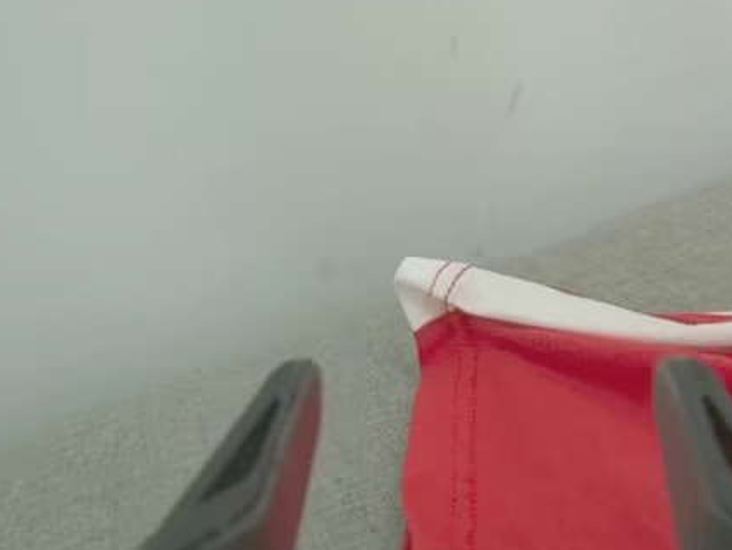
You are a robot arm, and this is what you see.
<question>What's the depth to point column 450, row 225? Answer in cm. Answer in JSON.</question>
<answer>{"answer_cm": 48.2}</answer>
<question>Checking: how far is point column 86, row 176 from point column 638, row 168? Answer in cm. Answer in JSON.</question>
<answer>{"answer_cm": 32.5}</answer>
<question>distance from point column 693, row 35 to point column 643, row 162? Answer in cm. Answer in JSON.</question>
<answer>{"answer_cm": 8.1}</answer>
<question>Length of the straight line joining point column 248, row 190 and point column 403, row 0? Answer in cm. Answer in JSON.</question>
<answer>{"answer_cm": 11.8}</answer>
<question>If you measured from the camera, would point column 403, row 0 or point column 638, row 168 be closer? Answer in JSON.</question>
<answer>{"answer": "point column 403, row 0"}</answer>
